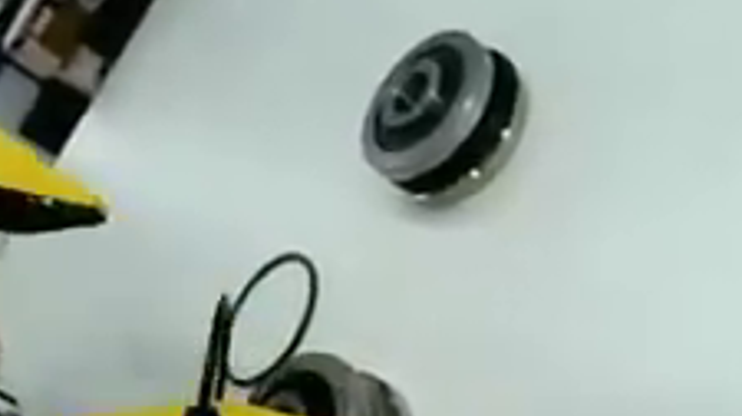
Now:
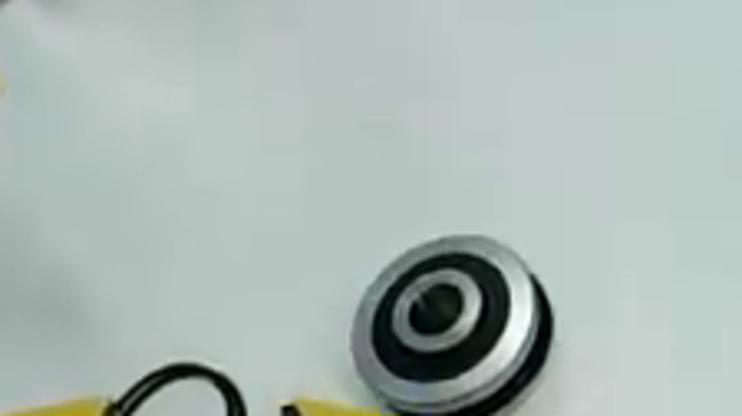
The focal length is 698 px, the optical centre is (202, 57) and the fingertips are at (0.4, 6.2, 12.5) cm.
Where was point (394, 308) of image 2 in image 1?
[384, 103]
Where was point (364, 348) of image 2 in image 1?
[370, 149]
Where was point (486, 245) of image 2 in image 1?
[449, 36]
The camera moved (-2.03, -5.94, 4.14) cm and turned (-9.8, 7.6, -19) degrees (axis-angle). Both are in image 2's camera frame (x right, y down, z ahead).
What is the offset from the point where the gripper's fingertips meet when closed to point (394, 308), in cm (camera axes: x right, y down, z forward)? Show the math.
Same point in image 1: (384, 103)
Lens distortion: large, but it mostly cancels out here
With the camera's turn undone = (384, 103) rotated by (9.8, -7.6, 19) degrees = (284, 26)
Disparity in y = 26 − 308 = -282 px
Pixels from centre = 26 − 57 = -31 px
Depth = (focal length × move down − pixels from centre × move ahead) ÷ disparity = (698 × (-5.94) − (-31) × 4.14) ÷ (-282) = (-4146.12 − (-128.34)) ÷ (-282) = -4017.78 ÷ (-282) = 14.2 cm
Right of the camera ≈ 4.2 cm
Down from the camera ≈ 5.6 cm
Offset = (right, down, depth) − fingertips = (4.2, 5.6, 14.2) − (0.4, 6.2, 12.5) = (3.8, -0.6, 1.7) cm
Between the fingers? no
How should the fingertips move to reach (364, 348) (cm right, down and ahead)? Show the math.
Same point in image 1: (370, 149)
Lens distortion: large, but it mostly cancels out here
With the camera's turn undone = (370, 149) rotated by (9.8, -7.6, 19) degrees = (256, 63)
Disparity in y = 63 − 348 = -285 px
Pixels from centre = 63 − 57 = 6 px
Depth = (focal length × move down − pixels from centre × move ahead) ÷ disparity = (698 × (-5.94) − 6 × 4.14) ÷ (-285) = (-4146.12 − 24.84) ÷ (-285) = -4170.96 ÷ (-285) = 14.6 cm
Right of the camera ≈ 3.7 cm
Down from the camera ≈ 6.6 cm
Offset = (right, down, depth) − fingertips = (3.7, 6.6, 14.6) − (0.4, 6.2, 12.5) = (3.3, 0.4, 2.1) cm
Between the fingers? no
